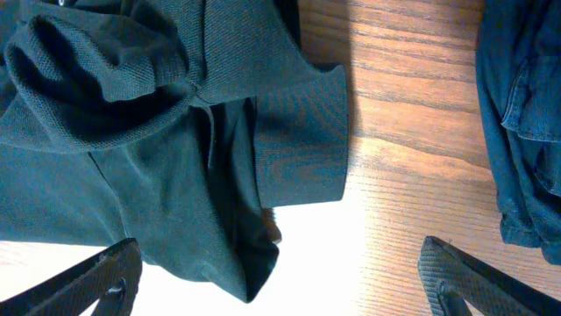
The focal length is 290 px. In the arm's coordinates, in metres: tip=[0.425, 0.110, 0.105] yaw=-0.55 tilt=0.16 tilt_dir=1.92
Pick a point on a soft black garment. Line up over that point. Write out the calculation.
Soft black garment: at (173, 118)
Going straight down, the gripper lands at: (297, 163)
Gap right in the image ≈ -0.054 m
Gap up in the image ≈ 0.038 m
Image right, in the arm's axes = (cos(yaw), sin(yaw)) = (cos(-0.55), sin(-0.55)) = (0.853, -0.523)
Image up, in the arm's axes = (-sin(yaw), cos(yaw)) = (0.523, 0.853)
Move = gap right * image right + gap up * image up = -0.054 * (0.853, -0.523) + 0.038 * (0.523, 0.853) = (-0.026, 0.061) m
New position = tip + move = (0.425, 0.110) + (-0.026, 0.061) = (0.399, 0.171) m
Distance to move = sqrt((-0.026)^2 + 0.061^2) = 0.066 m
Lined up to begin with (within 0.02 m)? 0.066 >= 0.02, so no
